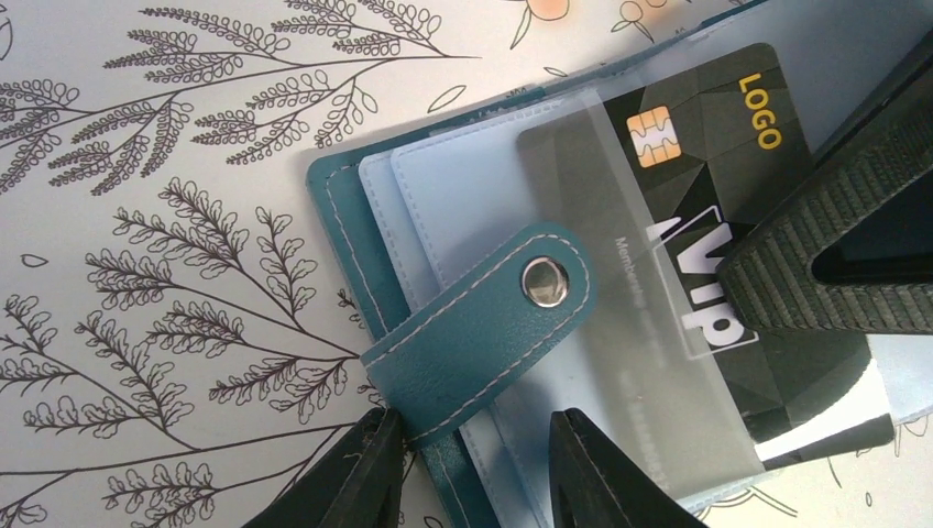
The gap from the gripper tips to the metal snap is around 3.4 cm.
